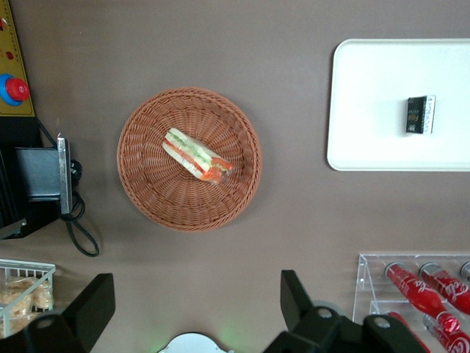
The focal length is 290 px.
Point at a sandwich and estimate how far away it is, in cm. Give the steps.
Position in the image: (197, 155)
Edges: (187, 169), (203, 146)
Apparent size = sqrt((203 - 187)**2 + (169 - 146)**2) = 28 px
Physical size ~ 5.3 cm
Depth = focal length * physical size / apparent size = 290 * 5.3 / 28 = 54.9 cm
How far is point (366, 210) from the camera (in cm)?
64.7
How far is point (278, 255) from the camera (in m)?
0.673
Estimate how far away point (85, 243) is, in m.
0.672
